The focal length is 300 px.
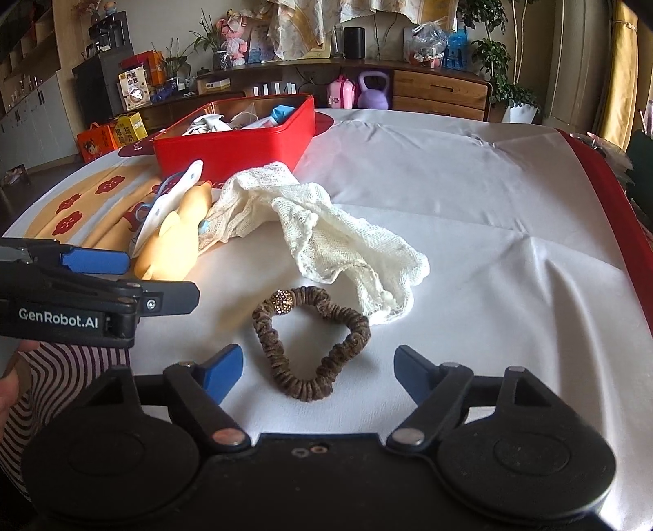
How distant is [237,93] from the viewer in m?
1.504

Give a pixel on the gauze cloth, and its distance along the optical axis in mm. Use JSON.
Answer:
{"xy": [339, 241], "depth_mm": 202}

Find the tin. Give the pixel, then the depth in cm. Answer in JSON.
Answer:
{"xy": [241, 151], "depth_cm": 30.8}

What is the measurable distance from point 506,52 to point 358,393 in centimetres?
186.5

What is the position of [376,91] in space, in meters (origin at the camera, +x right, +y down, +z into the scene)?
(0.297, -0.991, 1.380)

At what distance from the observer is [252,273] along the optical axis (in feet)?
0.732

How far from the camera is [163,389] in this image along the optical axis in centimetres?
8.0

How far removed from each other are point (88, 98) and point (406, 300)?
2.805 metres

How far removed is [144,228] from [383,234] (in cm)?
18.8

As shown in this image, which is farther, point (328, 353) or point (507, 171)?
point (507, 171)

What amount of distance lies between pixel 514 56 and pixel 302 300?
182.4 cm

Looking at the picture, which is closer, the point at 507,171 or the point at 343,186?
the point at 343,186

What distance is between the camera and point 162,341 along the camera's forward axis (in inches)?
7.18

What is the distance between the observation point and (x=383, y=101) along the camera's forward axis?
1398mm

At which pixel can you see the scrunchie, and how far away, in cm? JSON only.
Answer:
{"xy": [310, 339], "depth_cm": 18.1}

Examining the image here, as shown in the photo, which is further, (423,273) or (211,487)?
(423,273)

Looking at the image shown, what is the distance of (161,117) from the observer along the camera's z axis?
1.686 m

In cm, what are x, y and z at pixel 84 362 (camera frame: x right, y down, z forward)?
(-17.4, 6.2, 16.8)

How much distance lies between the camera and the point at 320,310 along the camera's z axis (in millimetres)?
185

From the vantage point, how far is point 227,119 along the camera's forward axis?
0.451m
